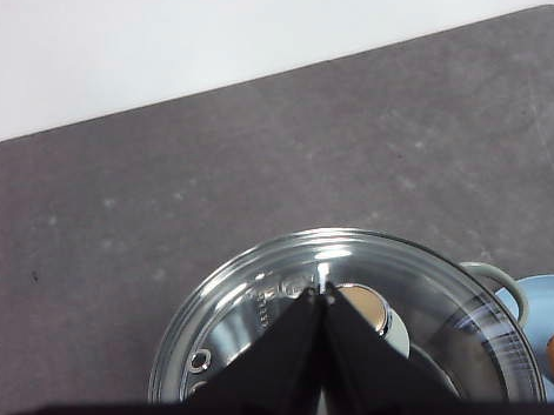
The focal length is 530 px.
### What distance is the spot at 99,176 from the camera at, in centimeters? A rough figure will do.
71 cm

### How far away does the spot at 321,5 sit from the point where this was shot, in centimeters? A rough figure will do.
86 cm

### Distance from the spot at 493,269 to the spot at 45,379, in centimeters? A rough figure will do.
40 cm

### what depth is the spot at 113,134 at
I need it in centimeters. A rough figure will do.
78 cm

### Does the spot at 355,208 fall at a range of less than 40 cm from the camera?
no

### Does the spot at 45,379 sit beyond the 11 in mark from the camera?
yes

